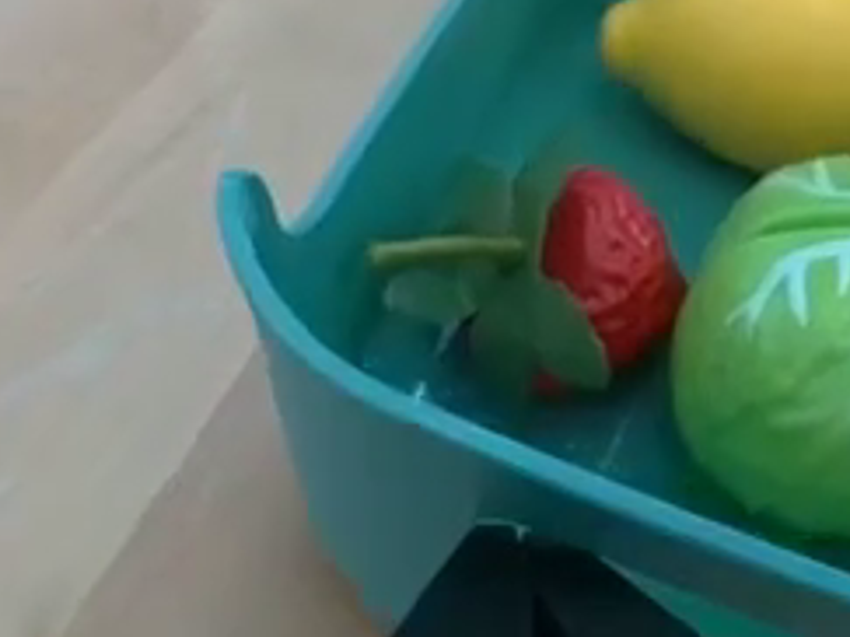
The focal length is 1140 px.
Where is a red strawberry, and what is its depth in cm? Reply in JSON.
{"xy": [613, 274], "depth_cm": 15.2}
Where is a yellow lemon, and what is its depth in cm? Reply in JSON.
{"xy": [806, 33], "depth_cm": 17.0}
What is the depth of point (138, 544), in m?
0.151
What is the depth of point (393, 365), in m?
0.158
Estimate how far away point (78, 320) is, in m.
0.173
